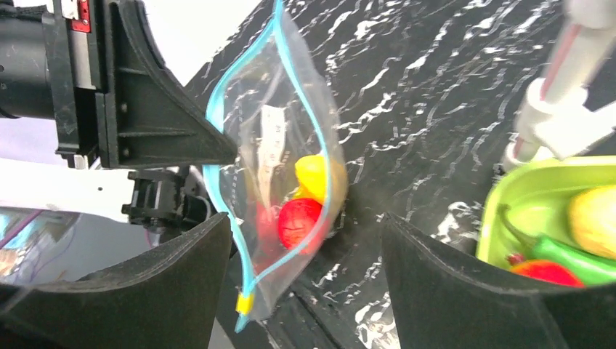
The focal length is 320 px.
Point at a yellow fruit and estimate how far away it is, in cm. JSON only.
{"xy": [593, 203], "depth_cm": 30.1}
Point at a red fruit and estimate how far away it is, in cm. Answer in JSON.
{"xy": [540, 269], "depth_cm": 29.9}
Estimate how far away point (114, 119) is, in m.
0.186
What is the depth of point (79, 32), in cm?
16.0
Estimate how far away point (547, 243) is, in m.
0.325
